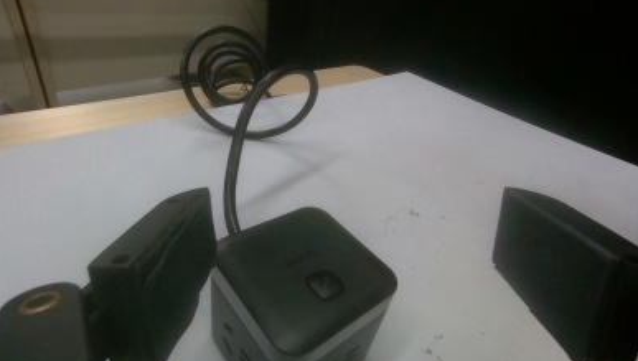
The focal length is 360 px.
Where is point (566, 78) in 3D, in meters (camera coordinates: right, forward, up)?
(0.436, 0.627, 0.180)

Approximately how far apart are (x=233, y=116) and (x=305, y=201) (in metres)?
0.14

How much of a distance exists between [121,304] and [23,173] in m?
0.24

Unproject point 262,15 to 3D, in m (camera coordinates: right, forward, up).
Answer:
(-0.252, 1.604, 0.741)

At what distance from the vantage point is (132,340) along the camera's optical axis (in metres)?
0.07

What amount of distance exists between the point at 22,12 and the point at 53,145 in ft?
3.88

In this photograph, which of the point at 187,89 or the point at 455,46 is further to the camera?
the point at 455,46

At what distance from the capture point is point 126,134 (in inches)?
11.74

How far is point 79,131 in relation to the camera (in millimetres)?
330

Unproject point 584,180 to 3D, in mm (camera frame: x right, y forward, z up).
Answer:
(286, 382, 0)

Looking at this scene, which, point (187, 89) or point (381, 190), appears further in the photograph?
point (187, 89)

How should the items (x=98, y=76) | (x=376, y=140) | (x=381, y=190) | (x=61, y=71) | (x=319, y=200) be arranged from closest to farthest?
1. (x=319, y=200)
2. (x=381, y=190)
3. (x=376, y=140)
4. (x=61, y=71)
5. (x=98, y=76)

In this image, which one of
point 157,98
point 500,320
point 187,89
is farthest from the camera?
point 157,98

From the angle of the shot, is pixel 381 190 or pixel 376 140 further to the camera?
pixel 376 140

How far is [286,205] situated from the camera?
0.26m

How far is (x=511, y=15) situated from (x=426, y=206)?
23.33 inches

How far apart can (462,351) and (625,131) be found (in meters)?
0.59

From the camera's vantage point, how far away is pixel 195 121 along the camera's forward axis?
338mm

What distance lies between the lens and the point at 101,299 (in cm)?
6.4

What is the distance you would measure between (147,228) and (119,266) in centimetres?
1.5

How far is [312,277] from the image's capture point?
5.39 inches

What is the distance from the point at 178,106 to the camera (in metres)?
0.40

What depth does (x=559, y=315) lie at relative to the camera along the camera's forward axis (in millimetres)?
76
